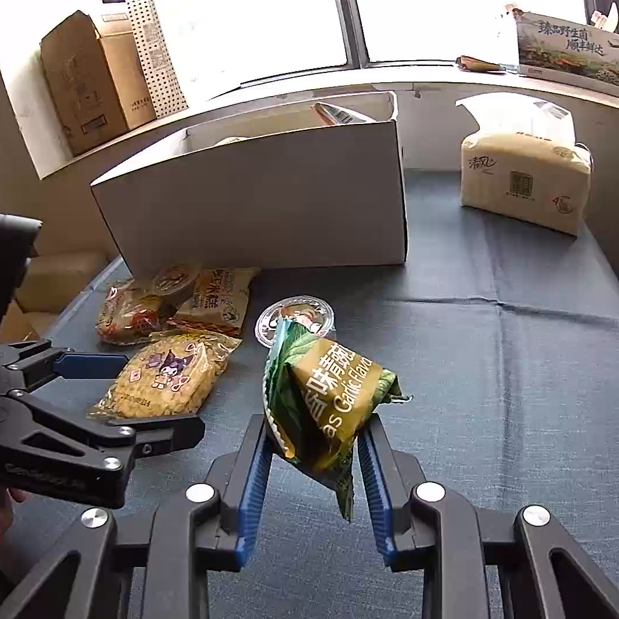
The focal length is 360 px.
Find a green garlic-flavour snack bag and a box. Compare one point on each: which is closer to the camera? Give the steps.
Green garlic-flavour snack bag: pixel (322, 389), depth: about 10.2 cm
Box: pixel (303, 193), depth: about 25.6 cm
Depths: 10.2 < 25.6
Closer: green garlic-flavour snack bag
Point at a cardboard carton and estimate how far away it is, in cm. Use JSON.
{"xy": [94, 76], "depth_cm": 57.3}
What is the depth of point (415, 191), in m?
0.39
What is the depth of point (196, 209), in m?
0.28
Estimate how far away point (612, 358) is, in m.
0.17
